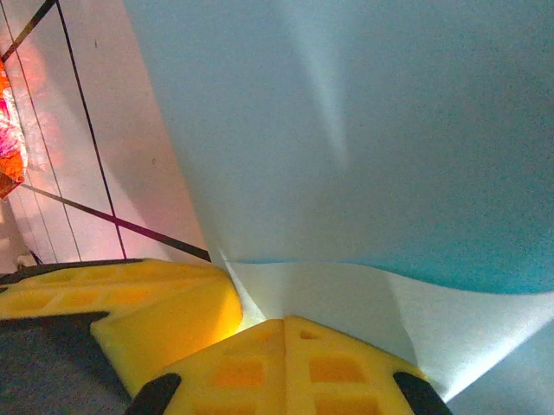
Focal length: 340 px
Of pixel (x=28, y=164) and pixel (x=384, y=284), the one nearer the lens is pixel (x=384, y=284).
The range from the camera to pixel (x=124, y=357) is 8 centimeters.
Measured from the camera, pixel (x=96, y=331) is 7 centimeters away.
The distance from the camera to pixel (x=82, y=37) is 14 centimeters.
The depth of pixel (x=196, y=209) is 11 centimeters.
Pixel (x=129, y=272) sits 11 centimeters from the camera.
